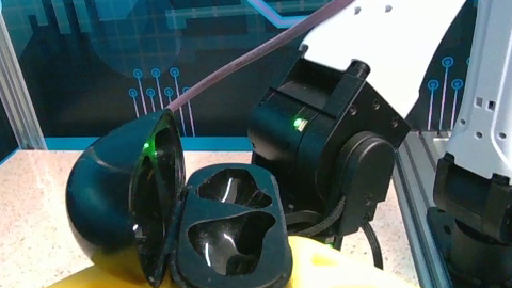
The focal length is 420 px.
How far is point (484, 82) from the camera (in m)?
0.339
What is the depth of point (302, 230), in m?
0.230
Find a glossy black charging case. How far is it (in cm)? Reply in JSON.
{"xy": [217, 226], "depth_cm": 7.4}
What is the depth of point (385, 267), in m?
0.465
